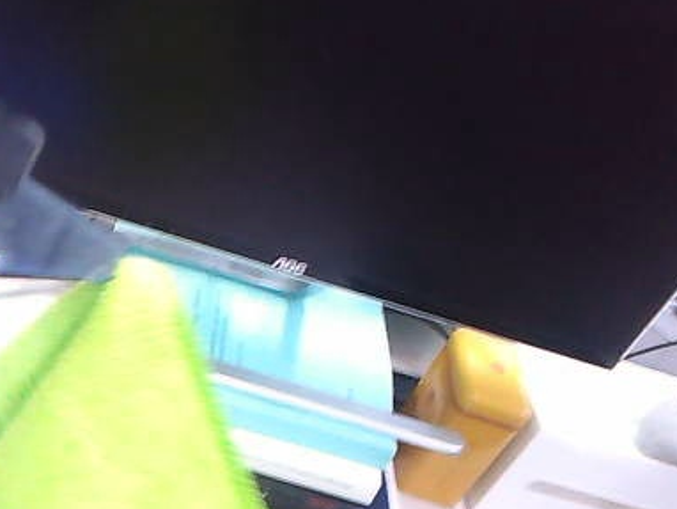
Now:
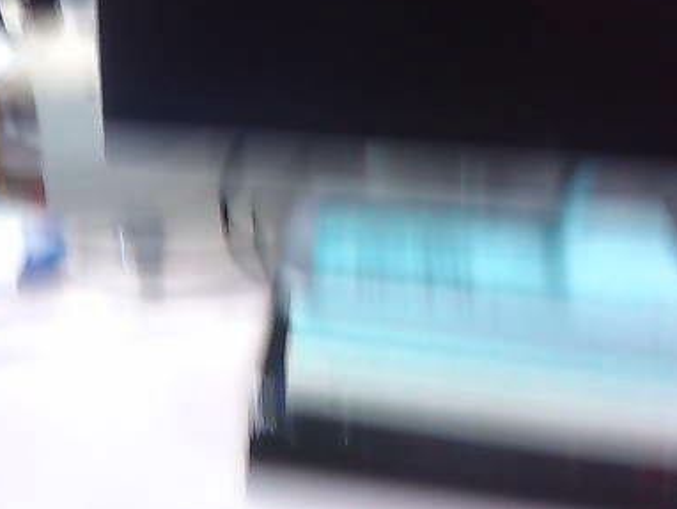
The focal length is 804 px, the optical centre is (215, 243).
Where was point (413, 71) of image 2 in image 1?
[210, 173]
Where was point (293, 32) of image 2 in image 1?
[118, 120]
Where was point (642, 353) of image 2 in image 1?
[334, 411]
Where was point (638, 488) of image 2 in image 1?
out of view
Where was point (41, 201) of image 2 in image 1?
out of view
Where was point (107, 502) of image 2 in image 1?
out of view
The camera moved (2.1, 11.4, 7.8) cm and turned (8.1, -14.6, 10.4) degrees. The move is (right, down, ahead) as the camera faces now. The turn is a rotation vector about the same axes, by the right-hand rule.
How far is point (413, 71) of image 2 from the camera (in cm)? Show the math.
Match in image 1: (210, 173)
Lens distortion: small
Without the rotation = (210, 173) rotated by (-8.1, 14.6, -10.4) degrees = (415, 270)
Disparity in y = 270 - 71 = 199 px
Pixels from centre = 270 - 243 = 27 px
Depth = (focal length · move down - pixels from centre · move ahead) / disparity = (804 · 11.4 - 27 · 7.8) / 199 = (9165.6 - 210.6) / 199 = 8955 / 199 = 45.0 cm
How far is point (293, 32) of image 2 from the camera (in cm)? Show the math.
Match in image 1: (118, 120)
Lens distortion: small
Without the rotation = (118, 120) rotated by (-8.1, 14.6, -10.4) degrees = (313, 235)
Disparity in y = 235 - 32 = 203 px
Pixels from centre = 235 - 243 = -8 px
Depth = (focal length · move down - pixels from centre · move ahead) / disparity = (804 · 11.4 - (-8) · 7.8) / 203 = (9165.6 - (-62.4)) / 203 = 9228 / 203 = 45.5 cm
